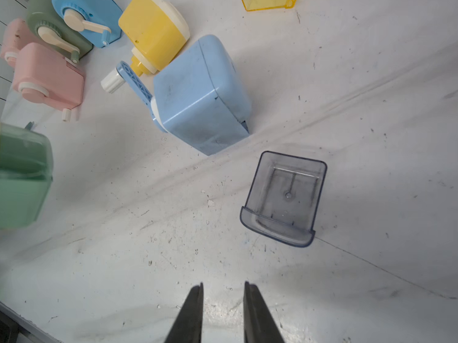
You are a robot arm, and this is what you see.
Q: Looking at the image, does the light blue pencil sharpener at [198, 106] sit to the right of the end effector?
A: No B: Yes
A: A
Q: left or right of the jaws: the yellow pencil sharpener at [151, 22]
A: right B: left
A: B
Q: how far forward must the claw go to be level with the light blue pencil sharpener at [198, 106]
A: 212 millimetres B: 61 millimetres C: 140 millimetres D: 92 millimetres
A: D
Q: What is the forward (approach-axis) distance from the jaw tips to the yellow pencil sharpener at [151, 22]?
A: 322 millimetres B: 229 millimetres
A: B
